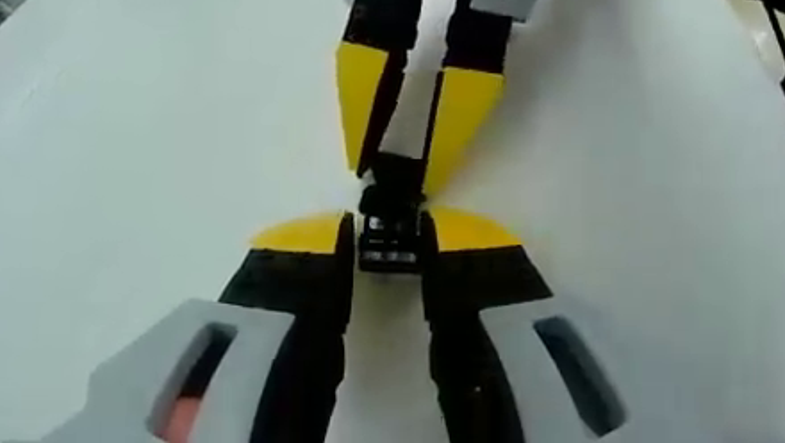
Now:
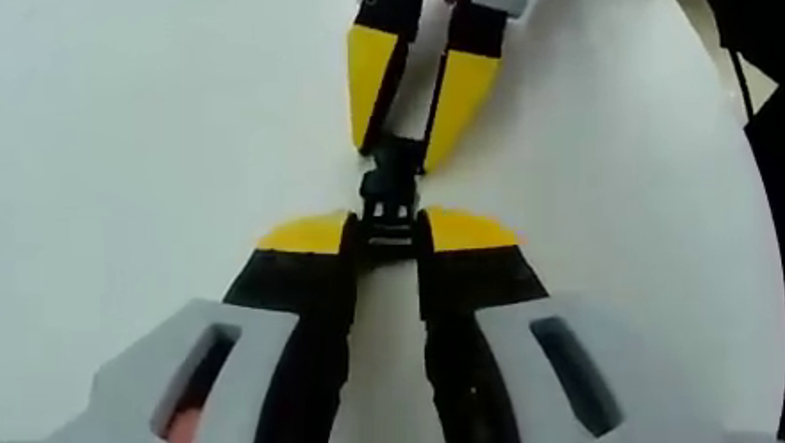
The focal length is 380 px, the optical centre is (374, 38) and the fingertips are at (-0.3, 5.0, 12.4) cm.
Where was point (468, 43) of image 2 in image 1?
[466, 58]
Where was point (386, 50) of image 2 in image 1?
[376, 70]
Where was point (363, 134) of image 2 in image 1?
[357, 160]
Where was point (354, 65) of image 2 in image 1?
[343, 87]
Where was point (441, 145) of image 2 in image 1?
[444, 161]
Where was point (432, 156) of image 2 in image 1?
[432, 177]
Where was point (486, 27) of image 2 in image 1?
[487, 36]
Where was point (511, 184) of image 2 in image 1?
[528, 187]
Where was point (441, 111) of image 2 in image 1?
[439, 131]
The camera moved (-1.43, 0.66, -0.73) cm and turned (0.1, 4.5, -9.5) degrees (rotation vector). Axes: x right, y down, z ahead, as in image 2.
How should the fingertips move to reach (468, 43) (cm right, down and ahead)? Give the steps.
In image 1: (466, 58)
Lens distortion: small
Without the rotation = (466, 58) rotated by (-0.1, -4.5, 9.5) degrees = (431, 71)
Shift in x = 431 − 468 = -37 px
Pixels from centre = 431 − 374 = 57 px
Depth = (focal length × move right − pixels from centre × move ahead) ÷ shift = (380 × (-1.43) − 57 × (-0.73)) ÷ (-37) = (-543.4 − (-41.61)) ÷ (-37) = -501.79 ÷ (-37) = 13.6 cm
Right of the camera = (x − centre x) × depth ÷ focal length = (468 − 374) × 13.6 ÷ 380 = 3.4 cm
Down from the camera = (y − centre y) × depth ÷ focal length = (43 − 38) × 13.6 ÷ 380 = 0.2 cm
From the fingertips = (right, down, depth) − fingertips = (3.4, 0.2, 13.6) − (-0.3, 5.0, 12.4) = (3.7, -4.8, 1.2) cm
Between the fingers? no
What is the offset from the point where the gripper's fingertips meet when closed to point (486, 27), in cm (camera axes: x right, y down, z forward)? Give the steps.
In image 1: (487, 36)
Lens distortion: small
Without the rotation = (487, 36) rotated by (-0.1, -4.5, 9.5) degrees = (454, 53)
Shift in x = 454 − 486 = -32 px
Pixels from centre = 454 − 374 = 80 px
Depth = (focal length × move right − pixels from centre × move ahead) ÷ shift = (380 × (-1.43) − 80 × (-0.73)) ÷ (-32) = (-543.4 − (-58.4)) ÷ (-32) = -485 ÷ (-32) = 15.2 cm
Right of the camera = (x − centre x) × depth ÷ focal length = (486 − 374) × 15.2 ÷ 380 = 4.5 cm
Down from the camera = (y − centre y) × depth ÷ focal length = (27 − 38) × 15.2 ÷ 380 = -0.4 cm
From the fingertips = (right, down, depth) − fingertips = (4.5, -0.4, 15.2) − (-0.3, 5.0, 12.4) = (4.8, -5.4, 2.8) cm
Between the fingers? no
